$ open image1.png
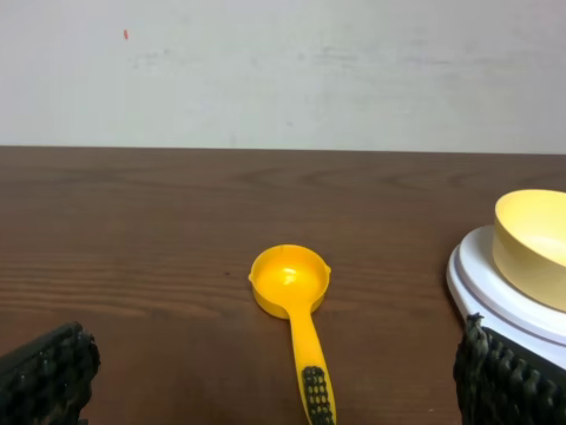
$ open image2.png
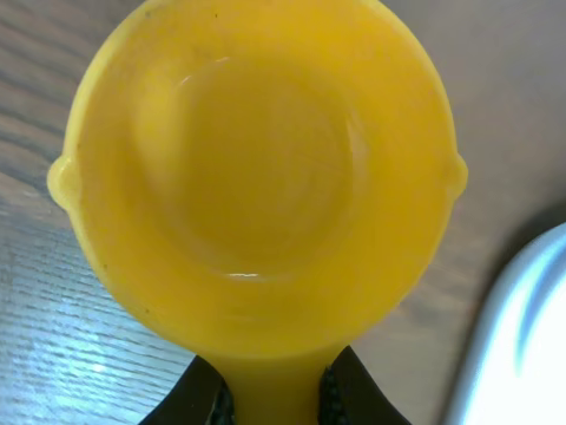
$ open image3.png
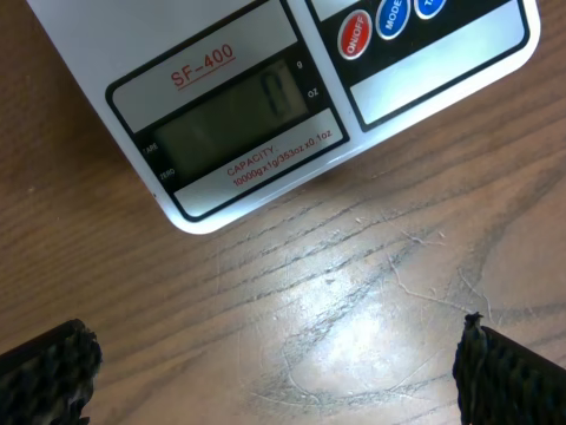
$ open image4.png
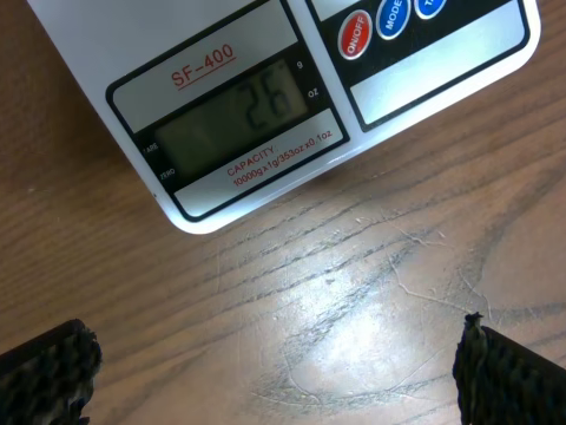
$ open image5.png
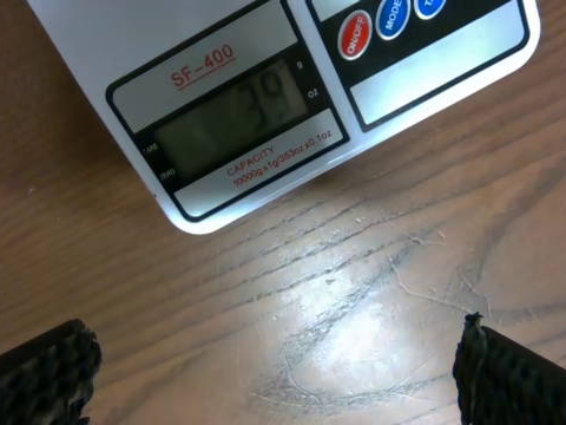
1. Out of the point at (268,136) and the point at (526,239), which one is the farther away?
the point at (526,239)
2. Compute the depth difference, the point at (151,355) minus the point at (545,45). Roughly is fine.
2 cm
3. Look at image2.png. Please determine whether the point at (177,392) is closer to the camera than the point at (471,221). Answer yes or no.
yes
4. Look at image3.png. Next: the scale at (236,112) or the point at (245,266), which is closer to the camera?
the scale at (236,112)
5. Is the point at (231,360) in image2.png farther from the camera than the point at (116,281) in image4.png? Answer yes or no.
no
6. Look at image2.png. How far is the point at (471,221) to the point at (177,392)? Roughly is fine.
19 cm
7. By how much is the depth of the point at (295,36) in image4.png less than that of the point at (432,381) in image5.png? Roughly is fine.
6 cm
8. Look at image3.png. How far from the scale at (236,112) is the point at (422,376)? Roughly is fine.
15 cm
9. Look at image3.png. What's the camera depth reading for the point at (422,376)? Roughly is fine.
18 cm
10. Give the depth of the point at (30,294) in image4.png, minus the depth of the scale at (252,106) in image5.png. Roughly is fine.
3 cm
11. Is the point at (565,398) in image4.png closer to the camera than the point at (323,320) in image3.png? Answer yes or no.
yes
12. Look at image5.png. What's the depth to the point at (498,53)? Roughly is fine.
14 cm
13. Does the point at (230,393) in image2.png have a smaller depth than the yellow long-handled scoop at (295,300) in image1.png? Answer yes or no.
yes
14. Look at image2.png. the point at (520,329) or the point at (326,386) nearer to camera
the point at (326,386)
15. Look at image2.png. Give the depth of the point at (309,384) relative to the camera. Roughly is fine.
8 cm
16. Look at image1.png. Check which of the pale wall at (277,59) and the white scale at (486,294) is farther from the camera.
the pale wall
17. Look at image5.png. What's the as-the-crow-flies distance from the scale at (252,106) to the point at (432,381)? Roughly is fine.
15 cm
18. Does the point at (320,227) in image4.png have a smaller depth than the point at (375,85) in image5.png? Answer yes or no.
no
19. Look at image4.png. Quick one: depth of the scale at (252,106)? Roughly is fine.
13 cm
